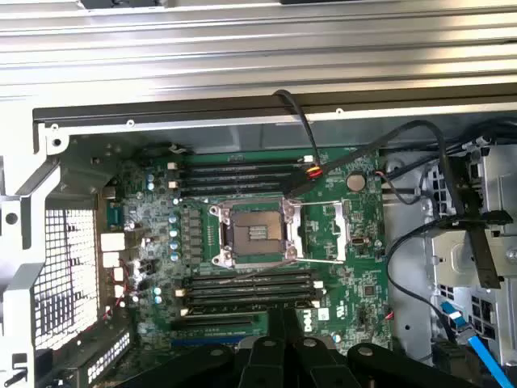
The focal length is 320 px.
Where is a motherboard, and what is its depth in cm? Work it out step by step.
Location: (229, 250)
Edge pixels: (132, 251), (384, 251)
Span in the image = 384 - 132 = 252 px
Actual span: about 28.1 cm
Depth = focal length * actual span / span in the image = 320 * 28.1 / 252 = 35.7 cm
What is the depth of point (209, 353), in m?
0.099
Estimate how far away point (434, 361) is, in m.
0.307
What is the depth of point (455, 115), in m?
0.222
